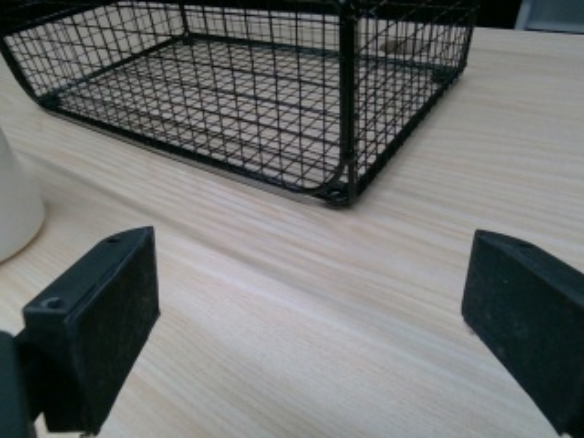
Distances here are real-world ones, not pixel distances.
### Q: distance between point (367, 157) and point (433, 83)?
~11.9 centimetres

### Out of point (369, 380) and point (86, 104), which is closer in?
point (369, 380)

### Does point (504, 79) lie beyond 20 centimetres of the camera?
yes

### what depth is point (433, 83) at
~32.3 centimetres

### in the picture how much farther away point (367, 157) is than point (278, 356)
~9.7 centimetres

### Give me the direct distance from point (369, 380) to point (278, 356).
~3.5 centimetres

